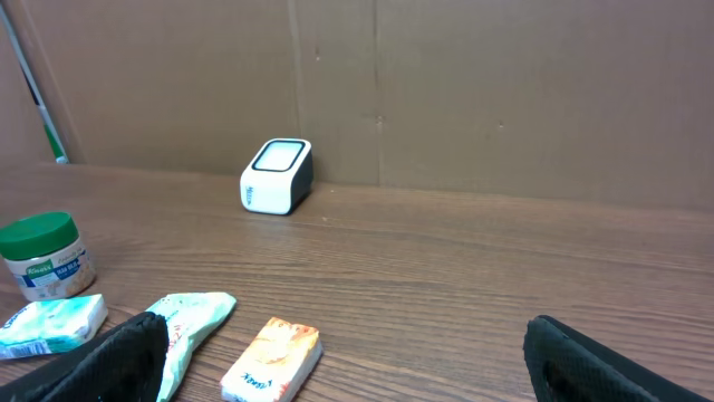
Which direction, right or left, do you sweep the teal packet near (52, 325) to get it farther from the gripper, as the camera sees it?
left

If the jar near (42, 250) were shoved to the right across the picture, would it head toward the middle or the edge?
the middle

After applying np.flipud to the image, which would appear lower, the teal packet near (52, 325) or the jar near (42, 250)?
the jar

To slide the jar near (42, 250) toward the centre of the photo, which side of it should you push on, right or left?
left

